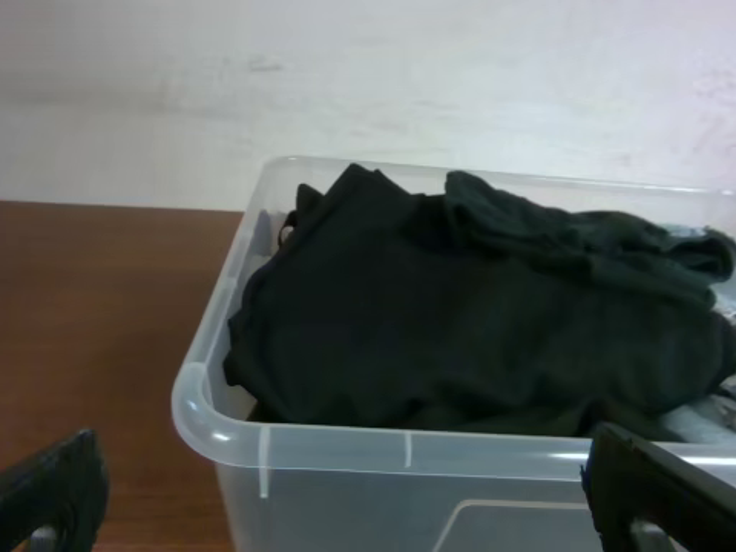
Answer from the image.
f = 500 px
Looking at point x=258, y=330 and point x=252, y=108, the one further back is point x=252, y=108.
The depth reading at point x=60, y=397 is 32.1 cm.
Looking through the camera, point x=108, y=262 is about 47.5 cm away.
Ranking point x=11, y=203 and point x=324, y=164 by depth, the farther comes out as point x=11, y=203.
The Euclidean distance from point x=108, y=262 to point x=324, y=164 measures 25.0 cm.
